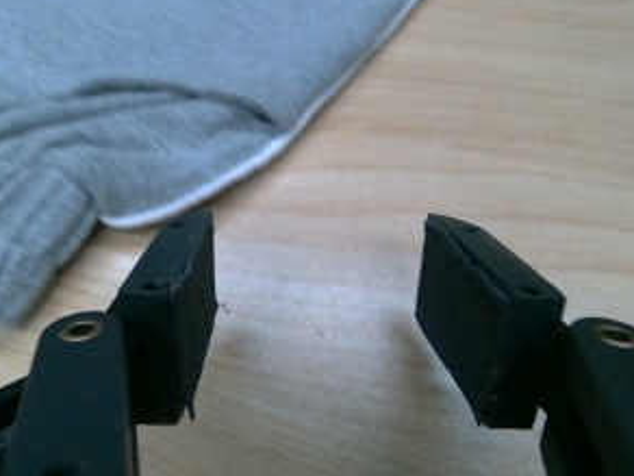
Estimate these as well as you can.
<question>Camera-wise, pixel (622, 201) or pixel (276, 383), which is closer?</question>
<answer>Pixel (276, 383)</answer>
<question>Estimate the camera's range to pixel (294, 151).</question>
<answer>Approximately 14.6 centimeters</answer>
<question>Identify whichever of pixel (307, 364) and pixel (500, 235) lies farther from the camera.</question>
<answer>Pixel (500, 235)</answer>
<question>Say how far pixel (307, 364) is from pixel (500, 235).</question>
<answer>Approximately 6.3 centimeters</answer>
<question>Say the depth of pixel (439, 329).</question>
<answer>Approximately 9.4 centimeters</answer>
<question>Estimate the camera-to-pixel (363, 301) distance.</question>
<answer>Approximately 11.9 centimeters</answer>
